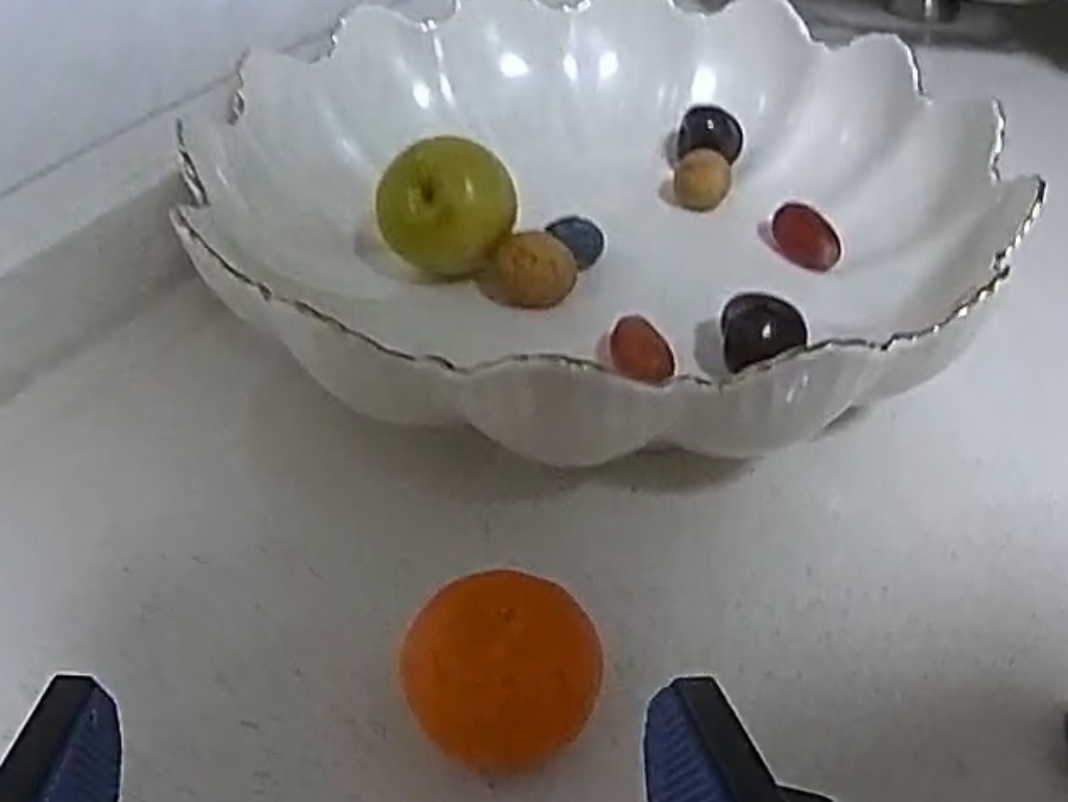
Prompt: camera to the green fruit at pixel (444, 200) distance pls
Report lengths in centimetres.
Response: 33.3 centimetres.

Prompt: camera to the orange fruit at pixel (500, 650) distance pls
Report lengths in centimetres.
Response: 21.4 centimetres.

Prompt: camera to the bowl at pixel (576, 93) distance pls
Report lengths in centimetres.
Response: 42.1 centimetres.

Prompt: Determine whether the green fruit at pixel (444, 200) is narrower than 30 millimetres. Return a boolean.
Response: False

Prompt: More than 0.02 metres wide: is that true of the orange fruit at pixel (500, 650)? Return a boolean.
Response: True

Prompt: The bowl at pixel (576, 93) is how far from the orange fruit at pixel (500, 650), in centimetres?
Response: 28.6 centimetres.

